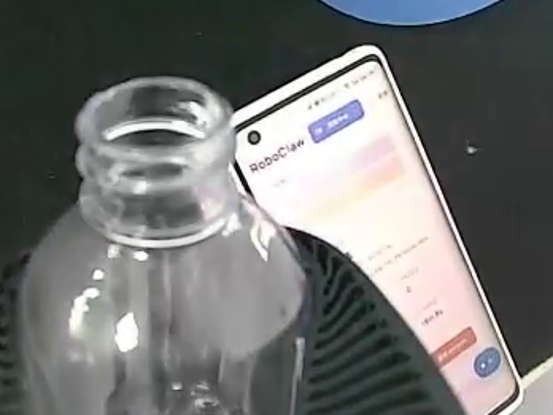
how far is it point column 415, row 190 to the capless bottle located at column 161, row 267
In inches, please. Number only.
8

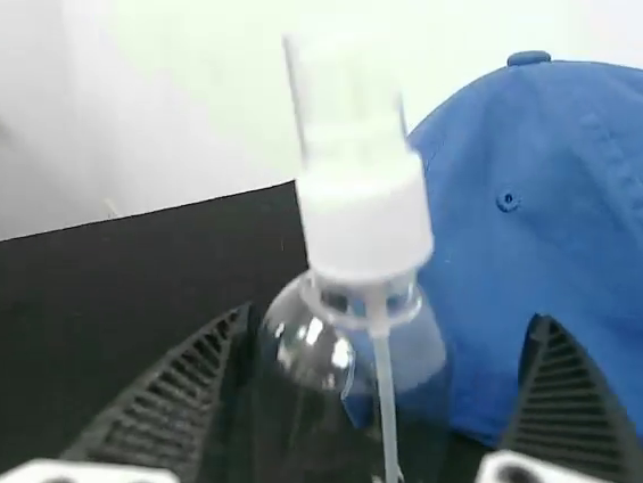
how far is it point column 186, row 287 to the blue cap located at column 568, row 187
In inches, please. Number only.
7

